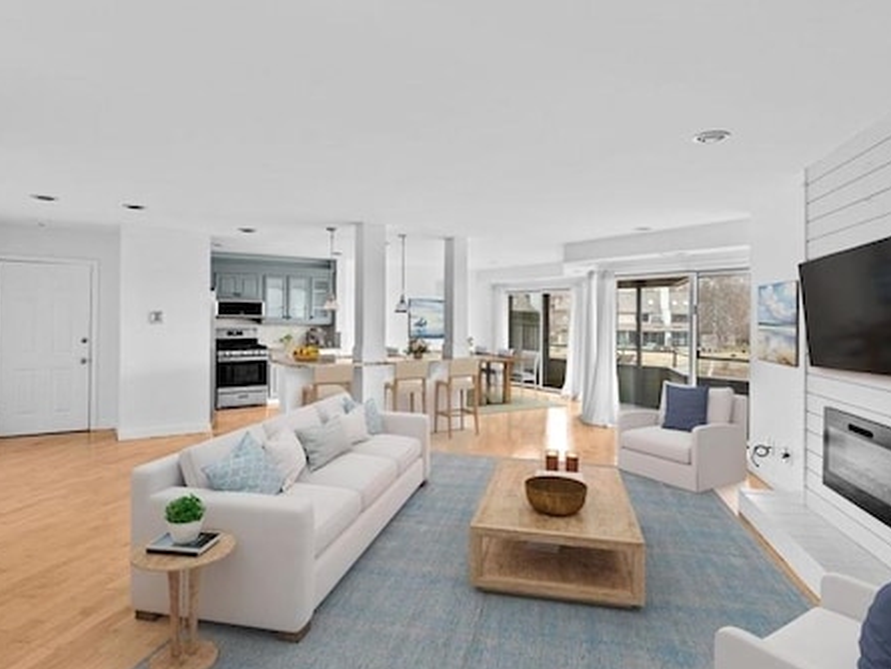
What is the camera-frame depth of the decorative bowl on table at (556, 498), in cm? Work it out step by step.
Opposite edges: (525, 495), (587, 495)
Real span parallel to the image plane ≈ 34.9 cm
Span in the image = 587 - 525 = 62 px
Focal length ≈ 580 px
Depth = focal length × real span / span in the image = 580 × 34.9 / 62 = 326.5 cm
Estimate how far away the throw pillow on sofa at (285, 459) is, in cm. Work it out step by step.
Opposite edges: (275, 432), (295, 483)
Real span parallel to the image plane ≈ 32.0 cm
Span in the image = √((295 - 275)² + (483 - 432)²) = 55 px
Depth = focal length × real span / span in the image = 580 × 32.0 / 55 = 337.5 cm
